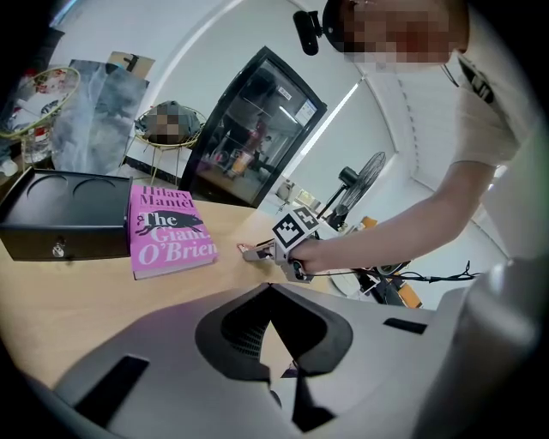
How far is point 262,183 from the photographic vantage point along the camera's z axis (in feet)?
2.021

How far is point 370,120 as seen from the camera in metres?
1.434

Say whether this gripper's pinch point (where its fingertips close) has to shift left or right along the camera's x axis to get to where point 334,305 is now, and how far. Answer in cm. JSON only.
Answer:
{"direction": "right", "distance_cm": 3.1}

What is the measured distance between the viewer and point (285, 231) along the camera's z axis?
0.254 metres

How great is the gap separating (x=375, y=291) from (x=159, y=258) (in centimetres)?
314.8

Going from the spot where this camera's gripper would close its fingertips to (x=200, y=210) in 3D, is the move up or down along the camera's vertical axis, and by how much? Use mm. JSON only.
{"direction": "up", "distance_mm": 80}

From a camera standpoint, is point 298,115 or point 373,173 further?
point 373,173

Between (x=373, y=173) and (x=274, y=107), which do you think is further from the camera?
(x=373, y=173)

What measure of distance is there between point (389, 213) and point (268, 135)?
367.7 centimetres

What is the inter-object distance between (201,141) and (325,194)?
6.562ft

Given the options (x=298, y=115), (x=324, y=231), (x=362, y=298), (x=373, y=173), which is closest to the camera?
(x=298, y=115)

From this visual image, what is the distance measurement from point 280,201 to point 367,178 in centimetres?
101.8

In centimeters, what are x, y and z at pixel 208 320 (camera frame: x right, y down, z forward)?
(-3.1, 5.1, 5.1)

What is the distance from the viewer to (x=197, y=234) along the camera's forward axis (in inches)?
10.28

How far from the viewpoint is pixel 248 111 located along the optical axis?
40.0cm

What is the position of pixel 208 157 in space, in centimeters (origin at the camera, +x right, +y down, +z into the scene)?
(-25.1, -24.8, 46.4)

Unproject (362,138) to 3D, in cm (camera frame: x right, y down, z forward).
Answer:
(143.5, -126.8, 159.7)

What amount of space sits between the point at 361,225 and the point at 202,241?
9.769 feet

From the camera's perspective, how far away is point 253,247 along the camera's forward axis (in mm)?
398

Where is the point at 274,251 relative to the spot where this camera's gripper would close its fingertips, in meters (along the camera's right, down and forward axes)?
(-0.002, 0.018, 0.166)

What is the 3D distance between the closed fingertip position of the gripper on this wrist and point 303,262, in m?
0.179

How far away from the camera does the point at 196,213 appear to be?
1.017 ft

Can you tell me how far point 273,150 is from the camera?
0.532 metres

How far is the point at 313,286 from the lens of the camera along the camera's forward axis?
1.340 feet

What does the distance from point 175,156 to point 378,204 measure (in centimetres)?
357.6

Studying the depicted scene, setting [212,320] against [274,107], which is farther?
[274,107]

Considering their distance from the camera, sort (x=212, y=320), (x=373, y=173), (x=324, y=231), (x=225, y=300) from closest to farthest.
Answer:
(x=212, y=320) → (x=225, y=300) → (x=373, y=173) → (x=324, y=231)
